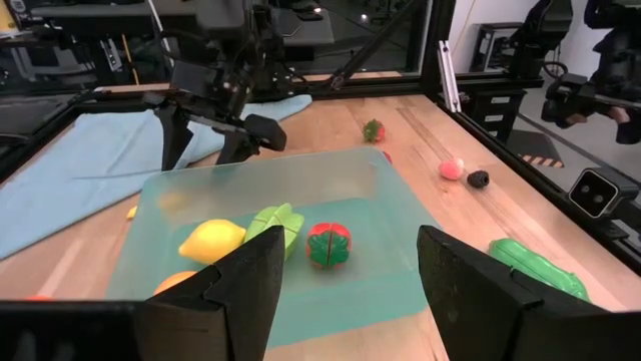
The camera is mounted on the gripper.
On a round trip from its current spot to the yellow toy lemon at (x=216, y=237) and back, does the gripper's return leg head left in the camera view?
no
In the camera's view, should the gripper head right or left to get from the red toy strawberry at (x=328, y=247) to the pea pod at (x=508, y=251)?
right
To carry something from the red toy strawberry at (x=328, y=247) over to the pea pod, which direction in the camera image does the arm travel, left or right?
right
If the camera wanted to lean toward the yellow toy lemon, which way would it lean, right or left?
left
